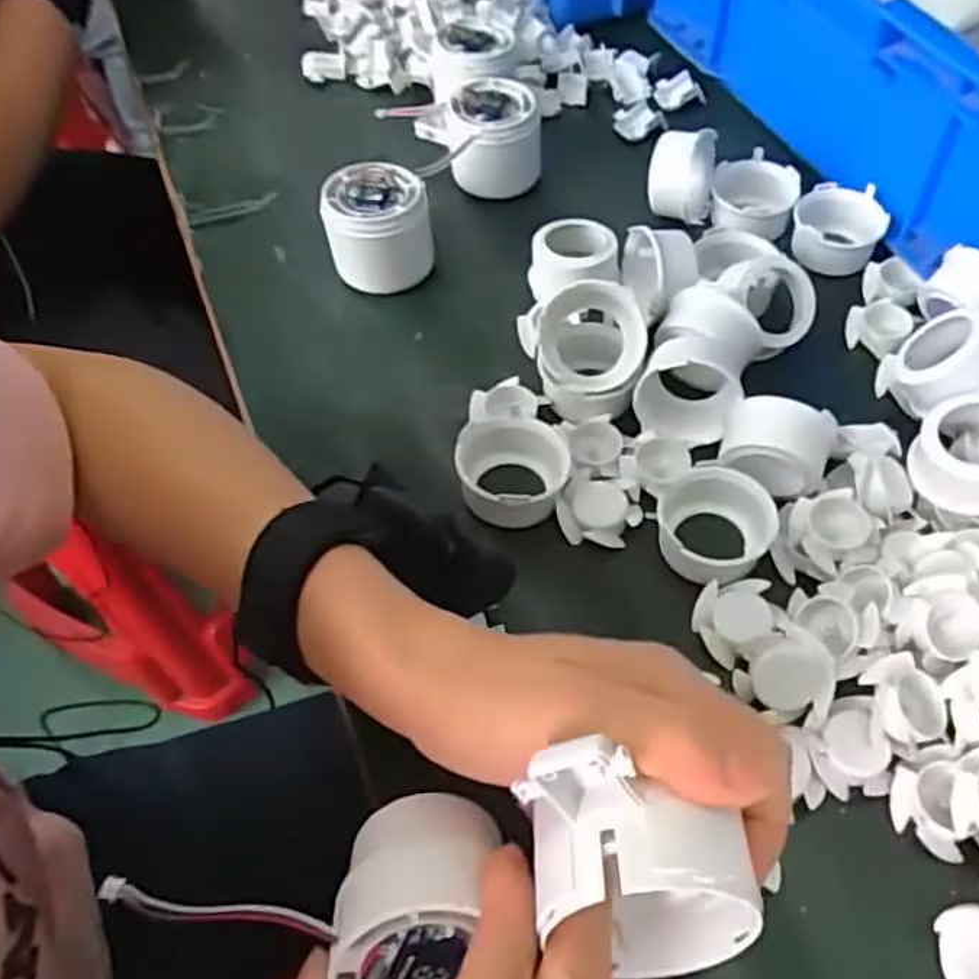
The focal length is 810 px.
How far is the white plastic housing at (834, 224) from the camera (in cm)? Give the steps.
Opposite edges: (792, 226), (889, 226)
Real size ≈ 5.9 cm
Apparent size = 889 - 792 = 97 px
Depth = focal length · real size / apparent size = 810 · 5.9 / 97 = 49.3 cm
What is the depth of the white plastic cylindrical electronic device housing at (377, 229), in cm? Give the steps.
Opposite edges: (378, 161), (378, 296)
Real size ≈ 7.9 cm
Apparent size = 296 - 161 = 135 px
Depth = focal length · real size / apparent size = 810 · 7.9 / 135 = 47.4 cm
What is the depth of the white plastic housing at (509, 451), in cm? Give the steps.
Opposite edges: (454, 463), (571, 463)
Real size ≈ 5.7 cm
Apparent size = 571 - 454 = 117 px
Depth = focal length · real size / apparent size = 810 · 5.7 / 117 = 39.5 cm
